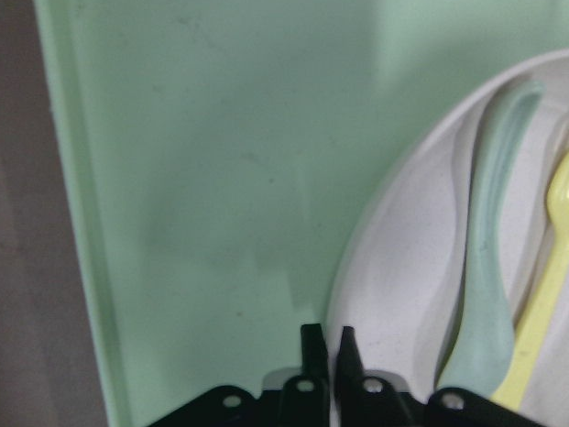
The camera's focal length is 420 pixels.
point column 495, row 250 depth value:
17 centimetres.
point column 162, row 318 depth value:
16 centimetres.
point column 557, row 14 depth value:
20 centimetres.
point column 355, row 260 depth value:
16 centimetres.
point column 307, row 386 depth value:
11 centimetres.
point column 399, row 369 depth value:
17 centimetres.
